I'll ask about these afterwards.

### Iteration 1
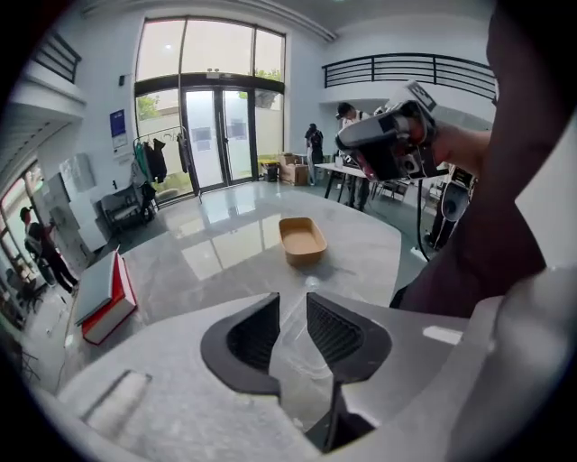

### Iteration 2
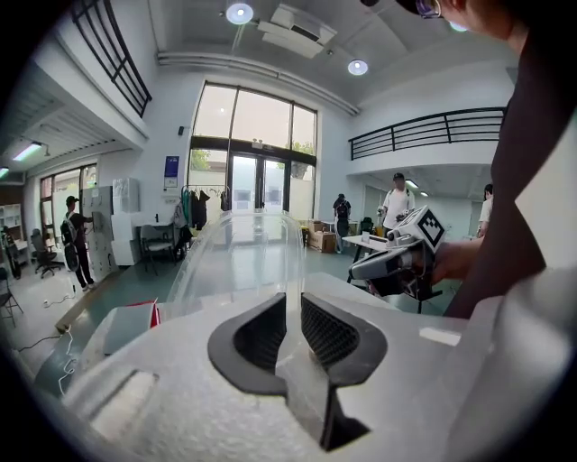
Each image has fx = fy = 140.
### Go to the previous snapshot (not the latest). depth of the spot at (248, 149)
3.21m.

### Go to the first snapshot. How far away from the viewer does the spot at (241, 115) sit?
2.64m.

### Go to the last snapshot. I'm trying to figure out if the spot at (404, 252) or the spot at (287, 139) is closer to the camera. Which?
The spot at (404, 252).

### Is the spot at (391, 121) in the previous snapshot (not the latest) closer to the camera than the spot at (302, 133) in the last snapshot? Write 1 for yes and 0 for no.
1

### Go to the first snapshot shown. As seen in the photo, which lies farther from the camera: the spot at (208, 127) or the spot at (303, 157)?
The spot at (303, 157).

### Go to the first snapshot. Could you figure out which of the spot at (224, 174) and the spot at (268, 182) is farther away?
The spot at (268, 182).

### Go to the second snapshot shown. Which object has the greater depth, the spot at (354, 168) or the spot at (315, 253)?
The spot at (354, 168).

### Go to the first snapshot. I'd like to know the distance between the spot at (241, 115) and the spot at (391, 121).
3.84m.

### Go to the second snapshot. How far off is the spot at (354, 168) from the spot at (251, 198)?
3.56m.

